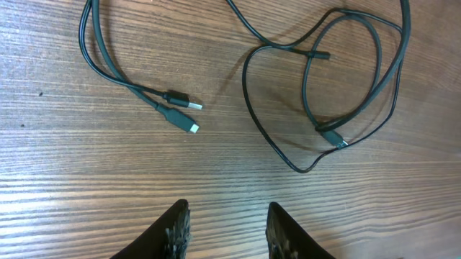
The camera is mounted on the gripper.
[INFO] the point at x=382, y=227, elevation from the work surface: 0 centimeters
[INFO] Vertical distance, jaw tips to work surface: 12 centimeters
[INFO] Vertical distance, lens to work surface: 20 centimeters
